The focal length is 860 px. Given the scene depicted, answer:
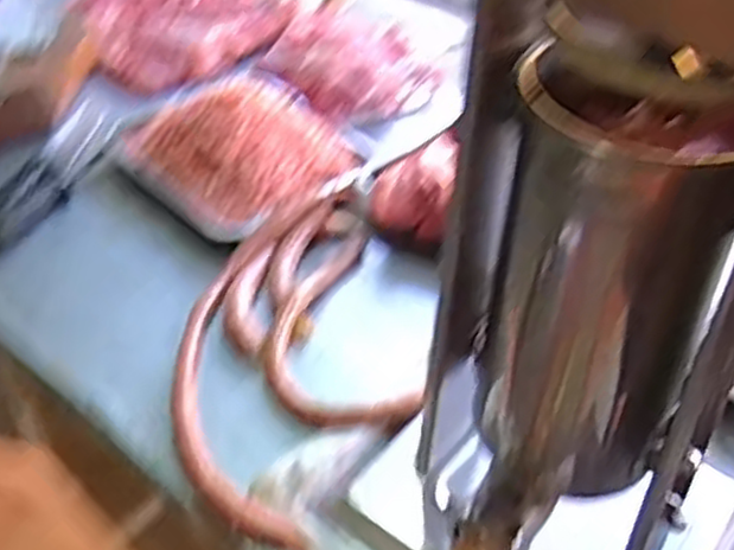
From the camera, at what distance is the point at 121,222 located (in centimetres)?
103.8

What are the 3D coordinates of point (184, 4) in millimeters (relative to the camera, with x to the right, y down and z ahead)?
(-305, -456, 1448)

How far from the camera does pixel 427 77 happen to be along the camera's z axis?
1217 millimetres

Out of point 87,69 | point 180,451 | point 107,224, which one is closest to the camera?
point 180,451

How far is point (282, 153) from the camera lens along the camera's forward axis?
106.9cm

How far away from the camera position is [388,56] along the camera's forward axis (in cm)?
125.4

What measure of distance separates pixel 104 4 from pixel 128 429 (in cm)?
82.5

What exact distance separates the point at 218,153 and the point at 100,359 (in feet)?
0.950

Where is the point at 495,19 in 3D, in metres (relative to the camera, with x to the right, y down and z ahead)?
(0.075, -0.149, 0.488)

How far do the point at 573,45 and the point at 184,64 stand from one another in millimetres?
999

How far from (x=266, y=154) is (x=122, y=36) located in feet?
1.555

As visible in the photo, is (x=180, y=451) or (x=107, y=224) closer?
(x=180, y=451)

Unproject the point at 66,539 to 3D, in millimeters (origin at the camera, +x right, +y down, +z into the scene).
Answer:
(-98, 86, 303)

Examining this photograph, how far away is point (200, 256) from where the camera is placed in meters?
0.992

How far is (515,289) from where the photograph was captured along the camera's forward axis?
598 mm

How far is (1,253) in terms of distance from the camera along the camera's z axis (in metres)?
1.003

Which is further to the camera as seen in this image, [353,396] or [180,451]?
[353,396]

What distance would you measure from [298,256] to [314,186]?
0.416 ft

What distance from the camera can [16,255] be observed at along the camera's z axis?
100.3 centimetres

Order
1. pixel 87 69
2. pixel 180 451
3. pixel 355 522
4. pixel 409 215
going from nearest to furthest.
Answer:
pixel 355 522 < pixel 180 451 < pixel 409 215 < pixel 87 69

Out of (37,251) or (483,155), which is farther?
(37,251)

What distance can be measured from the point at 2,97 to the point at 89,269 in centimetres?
29.5

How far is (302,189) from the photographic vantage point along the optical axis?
105.4 cm
